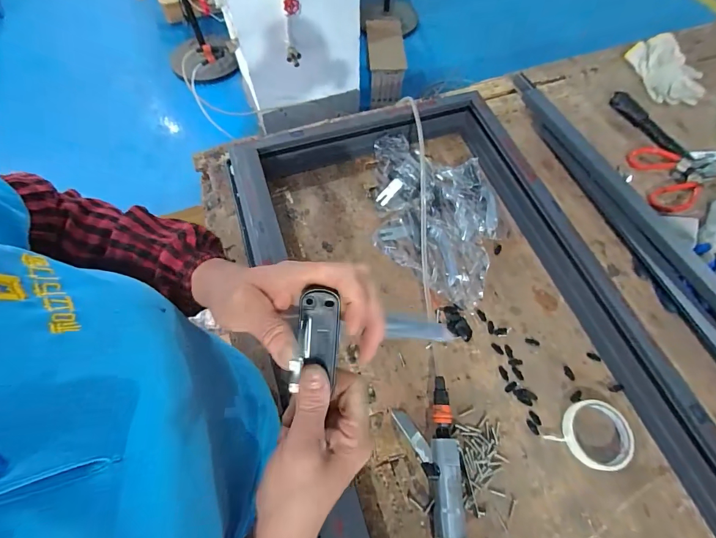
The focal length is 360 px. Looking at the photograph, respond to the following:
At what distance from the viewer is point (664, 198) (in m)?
0.696

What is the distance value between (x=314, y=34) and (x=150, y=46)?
143.4 cm

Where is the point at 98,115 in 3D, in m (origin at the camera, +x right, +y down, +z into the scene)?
(-1.604, -0.949, 2.248)

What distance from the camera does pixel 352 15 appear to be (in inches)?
58.03

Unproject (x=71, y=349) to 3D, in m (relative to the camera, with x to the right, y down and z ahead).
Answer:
(-0.163, 0.046, 0.208)

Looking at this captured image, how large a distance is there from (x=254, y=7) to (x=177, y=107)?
3.560ft

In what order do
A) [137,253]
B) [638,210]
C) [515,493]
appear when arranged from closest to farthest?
[137,253]
[515,493]
[638,210]

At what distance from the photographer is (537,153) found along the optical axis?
30.27 inches

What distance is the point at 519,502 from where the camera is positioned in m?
0.483

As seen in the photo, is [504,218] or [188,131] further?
[188,131]

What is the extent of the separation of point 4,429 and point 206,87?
2.353 metres

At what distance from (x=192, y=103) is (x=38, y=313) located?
2301mm

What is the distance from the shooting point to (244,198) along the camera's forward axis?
2.075 feet

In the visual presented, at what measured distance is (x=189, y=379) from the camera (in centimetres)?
27.1

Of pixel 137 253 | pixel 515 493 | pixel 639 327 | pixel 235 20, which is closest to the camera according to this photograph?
pixel 137 253

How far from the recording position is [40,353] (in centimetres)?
19.6

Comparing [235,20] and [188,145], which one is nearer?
[235,20]

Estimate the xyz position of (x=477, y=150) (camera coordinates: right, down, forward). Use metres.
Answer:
(0.248, -0.245, 0.737)

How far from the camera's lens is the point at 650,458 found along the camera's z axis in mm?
506

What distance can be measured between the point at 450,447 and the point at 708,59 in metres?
1.175

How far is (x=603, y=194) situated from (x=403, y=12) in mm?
2297

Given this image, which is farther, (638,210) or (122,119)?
(122,119)

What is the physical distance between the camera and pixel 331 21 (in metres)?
1.496
